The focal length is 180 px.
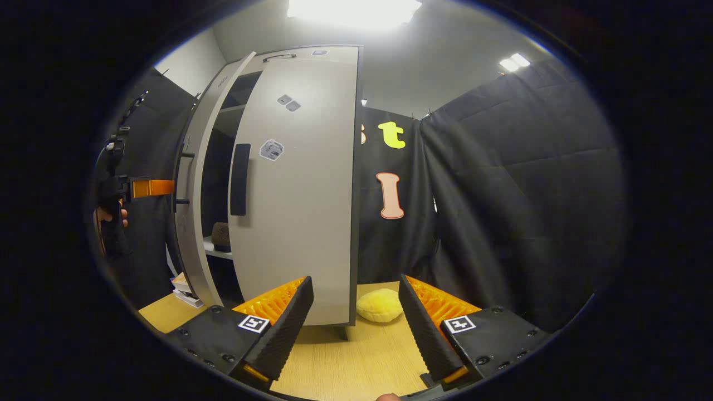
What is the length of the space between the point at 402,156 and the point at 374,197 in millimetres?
453

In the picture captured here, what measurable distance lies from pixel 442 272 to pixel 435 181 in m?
0.74

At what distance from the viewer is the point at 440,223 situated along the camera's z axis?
44.95 inches

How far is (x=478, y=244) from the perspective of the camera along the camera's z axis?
2.606ft

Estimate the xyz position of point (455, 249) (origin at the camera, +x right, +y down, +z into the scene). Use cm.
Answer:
(61.7, 31.8, 97.2)

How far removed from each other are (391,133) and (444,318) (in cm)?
141.8

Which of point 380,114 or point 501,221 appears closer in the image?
point 501,221

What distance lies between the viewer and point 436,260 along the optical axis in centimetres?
112.3

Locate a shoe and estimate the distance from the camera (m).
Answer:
(221, 235), 0.381 m

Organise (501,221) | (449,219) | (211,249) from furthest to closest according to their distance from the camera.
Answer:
(449,219), (501,221), (211,249)

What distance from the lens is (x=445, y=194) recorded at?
110.0 centimetres

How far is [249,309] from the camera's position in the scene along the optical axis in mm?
78

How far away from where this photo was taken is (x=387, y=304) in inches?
25.61

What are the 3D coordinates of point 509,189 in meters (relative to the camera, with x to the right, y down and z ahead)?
(0.700, -0.081, 0.599)

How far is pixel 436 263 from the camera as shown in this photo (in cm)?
111.9

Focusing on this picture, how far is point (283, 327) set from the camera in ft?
0.23

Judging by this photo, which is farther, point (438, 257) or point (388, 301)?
point (438, 257)

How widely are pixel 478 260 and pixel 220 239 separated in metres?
1.15
